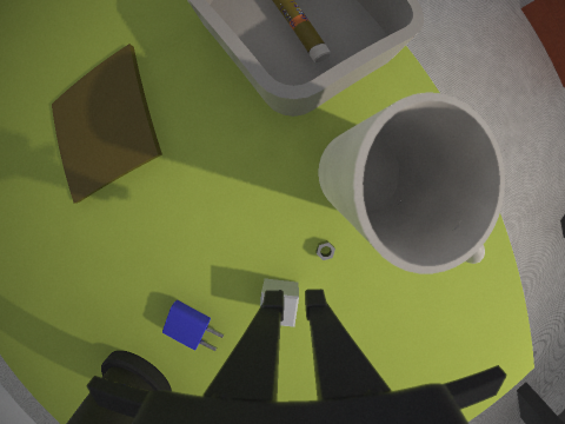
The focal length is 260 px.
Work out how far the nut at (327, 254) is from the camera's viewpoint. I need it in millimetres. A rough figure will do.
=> 200
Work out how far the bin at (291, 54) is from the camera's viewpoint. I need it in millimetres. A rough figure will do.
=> 174
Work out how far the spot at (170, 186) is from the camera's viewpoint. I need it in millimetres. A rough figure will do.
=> 198
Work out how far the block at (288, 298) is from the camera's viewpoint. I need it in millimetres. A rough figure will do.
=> 182
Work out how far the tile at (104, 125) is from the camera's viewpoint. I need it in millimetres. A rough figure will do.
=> 183
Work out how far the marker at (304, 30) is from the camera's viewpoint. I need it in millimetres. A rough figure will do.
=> 157
